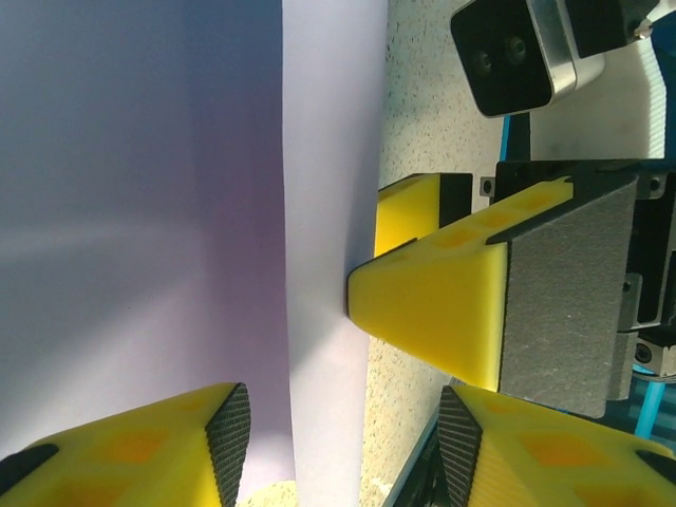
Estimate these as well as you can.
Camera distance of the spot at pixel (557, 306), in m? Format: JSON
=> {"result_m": 0.09}
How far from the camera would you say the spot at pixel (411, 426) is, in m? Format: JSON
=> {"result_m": 0.36}
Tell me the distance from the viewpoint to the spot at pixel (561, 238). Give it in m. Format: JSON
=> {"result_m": 0.09}
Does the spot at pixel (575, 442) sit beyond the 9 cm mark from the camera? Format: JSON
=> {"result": false}
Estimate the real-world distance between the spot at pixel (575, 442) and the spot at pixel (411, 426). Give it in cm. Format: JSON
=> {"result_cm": 32}
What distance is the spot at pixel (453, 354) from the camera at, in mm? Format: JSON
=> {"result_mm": 94}
